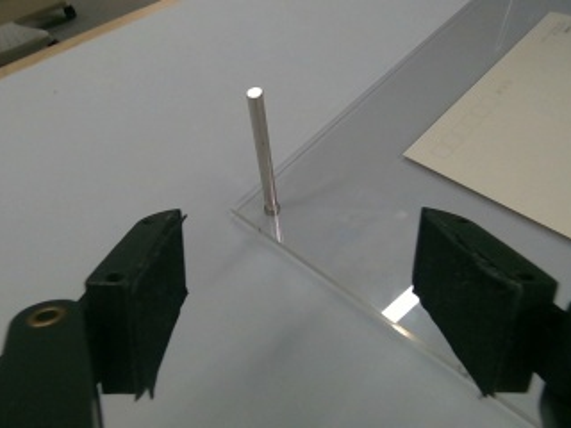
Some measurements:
measured distance the upright metal pin @ column 264, row 147 to the spot at pixel column 168, row 156 - 3.4 in
the spot at pixel column 68, row 143 → the spot at pixel column 243, row 61 length - 5.2 in
the upright metal pin @ column 264, row 147 distance from viewpoint - 6.3 in
the spot at pixel column 152, row 22 camera range - 13.0 in
camera depth of the spot at pixel column 68, row 143 - 9.3 in
